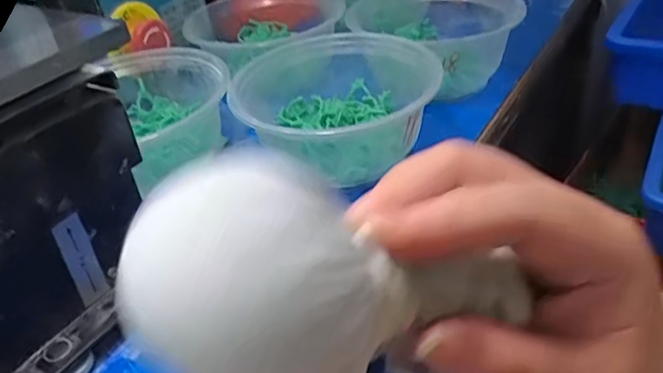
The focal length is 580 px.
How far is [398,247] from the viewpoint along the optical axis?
13.9 centimetres

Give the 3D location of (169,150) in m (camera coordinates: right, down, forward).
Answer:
(-0.106, -0.024, 0.377)

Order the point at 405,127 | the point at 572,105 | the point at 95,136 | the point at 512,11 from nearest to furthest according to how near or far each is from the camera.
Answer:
the point at 95,136, the point at 405,127, the point at 512,11, the point at 572,105

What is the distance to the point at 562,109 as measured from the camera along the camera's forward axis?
24.06 inches

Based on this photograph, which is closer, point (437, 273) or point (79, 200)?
point (437, 273)

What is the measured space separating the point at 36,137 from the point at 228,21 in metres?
0.353

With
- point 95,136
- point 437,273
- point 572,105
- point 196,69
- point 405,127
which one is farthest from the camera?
point 572,105

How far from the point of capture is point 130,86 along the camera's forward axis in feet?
1.435

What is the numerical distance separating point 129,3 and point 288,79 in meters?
0.140

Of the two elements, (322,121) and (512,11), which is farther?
(512,11)

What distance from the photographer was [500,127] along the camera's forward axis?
0.460 meters

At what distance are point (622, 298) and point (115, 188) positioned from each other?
0.226m

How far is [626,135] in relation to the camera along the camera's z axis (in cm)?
67.6

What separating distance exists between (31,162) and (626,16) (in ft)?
1.781

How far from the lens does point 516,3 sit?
0.464 m

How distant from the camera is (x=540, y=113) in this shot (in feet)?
2.043

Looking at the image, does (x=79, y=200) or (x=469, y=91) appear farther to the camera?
(x=469, y=91)

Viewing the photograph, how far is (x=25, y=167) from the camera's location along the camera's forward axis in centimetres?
23.8

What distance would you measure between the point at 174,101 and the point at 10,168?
214 mm

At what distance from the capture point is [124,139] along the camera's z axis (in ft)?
0.913

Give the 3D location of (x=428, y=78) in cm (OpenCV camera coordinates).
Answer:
(6.3, -7.0, 37.6)

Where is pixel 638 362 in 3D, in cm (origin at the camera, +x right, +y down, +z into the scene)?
(8.5, 4.9, 16.0)
